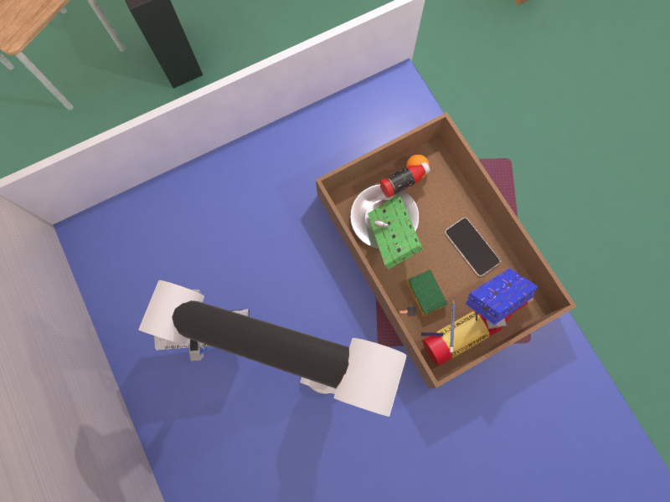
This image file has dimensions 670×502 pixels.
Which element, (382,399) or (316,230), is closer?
(382,399)

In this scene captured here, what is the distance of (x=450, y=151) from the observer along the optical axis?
1.515 meters

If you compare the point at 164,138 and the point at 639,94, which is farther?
the point at 639,94

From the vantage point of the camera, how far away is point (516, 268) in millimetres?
1447

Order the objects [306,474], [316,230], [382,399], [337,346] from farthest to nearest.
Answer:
1. [316,230]
2. [306,474]
3. [337,346]
4. [382,399]

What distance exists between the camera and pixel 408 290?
4.707 ft

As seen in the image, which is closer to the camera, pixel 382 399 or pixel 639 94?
pixel 382 399

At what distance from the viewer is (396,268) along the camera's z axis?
4.758 ft

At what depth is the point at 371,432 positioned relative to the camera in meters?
1.349

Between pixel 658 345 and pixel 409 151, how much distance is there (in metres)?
1.482

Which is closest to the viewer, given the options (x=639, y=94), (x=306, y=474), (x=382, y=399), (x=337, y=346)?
(x=382, y=399)

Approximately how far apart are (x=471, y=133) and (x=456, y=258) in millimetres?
1192

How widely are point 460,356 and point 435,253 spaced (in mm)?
283

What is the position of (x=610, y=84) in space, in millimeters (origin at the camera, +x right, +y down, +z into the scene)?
(1295, -783, 2518)

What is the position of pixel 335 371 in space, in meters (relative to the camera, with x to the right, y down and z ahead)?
(0.001, 0.184, 0.821)

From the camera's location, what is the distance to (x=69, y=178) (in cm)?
133.6

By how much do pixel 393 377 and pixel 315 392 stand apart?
0.613 metres

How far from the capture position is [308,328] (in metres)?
1.415

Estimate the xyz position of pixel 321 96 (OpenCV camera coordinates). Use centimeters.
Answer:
(-4.1, -45.3, 156.8)

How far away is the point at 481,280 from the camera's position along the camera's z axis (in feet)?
4.723

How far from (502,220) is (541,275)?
0.174m

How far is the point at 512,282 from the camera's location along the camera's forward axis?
1.297 meters

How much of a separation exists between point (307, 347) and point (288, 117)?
35.67 inches
